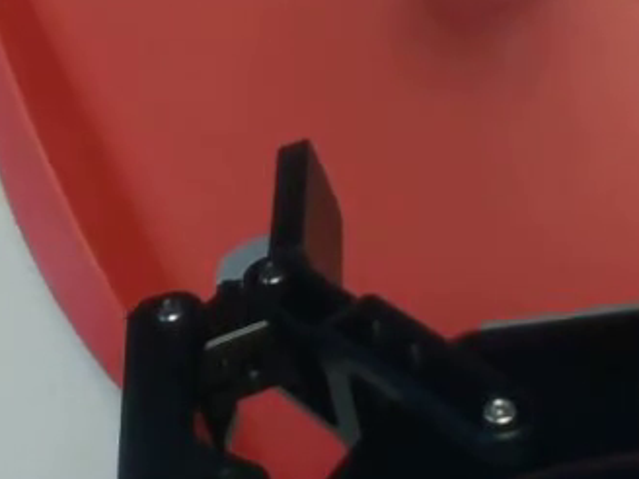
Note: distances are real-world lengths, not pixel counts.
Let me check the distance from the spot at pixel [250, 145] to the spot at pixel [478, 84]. About 0.092 meters
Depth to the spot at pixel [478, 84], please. About 0.451 meters
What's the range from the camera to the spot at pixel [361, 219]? About 0.461 meters
